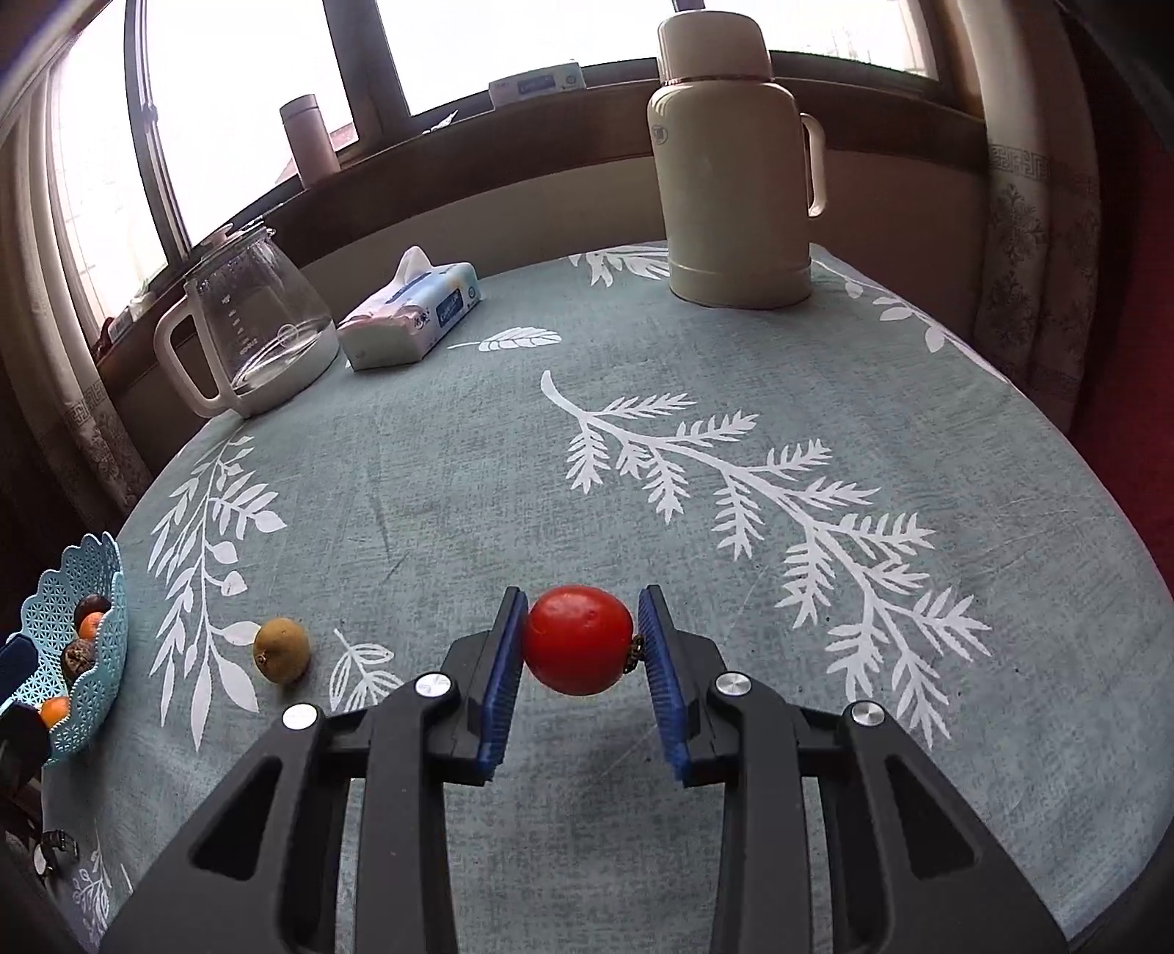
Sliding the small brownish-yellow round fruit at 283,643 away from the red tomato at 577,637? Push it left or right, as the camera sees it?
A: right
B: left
B
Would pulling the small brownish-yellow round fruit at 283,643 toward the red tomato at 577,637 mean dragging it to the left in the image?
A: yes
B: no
B
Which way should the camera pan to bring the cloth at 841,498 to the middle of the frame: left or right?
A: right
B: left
A
